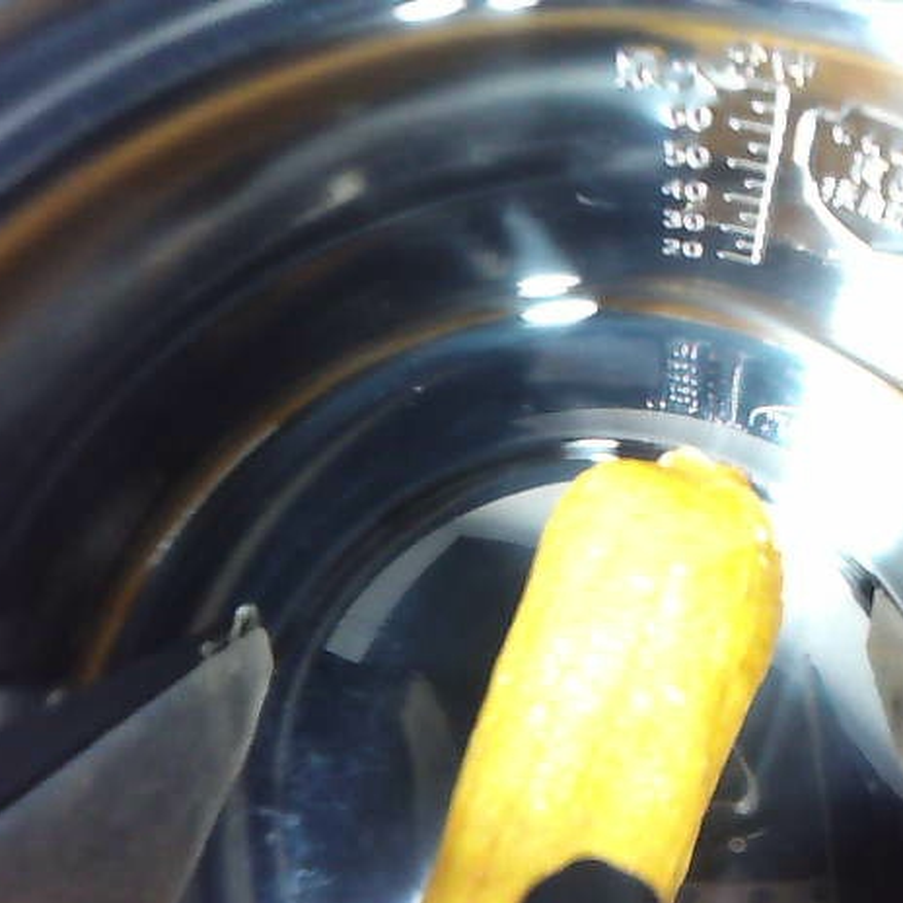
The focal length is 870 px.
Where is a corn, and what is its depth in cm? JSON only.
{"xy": [635, 652], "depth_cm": 11.6}
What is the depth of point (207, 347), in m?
0.150
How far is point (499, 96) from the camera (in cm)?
12.4
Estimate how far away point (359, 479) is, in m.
0.185
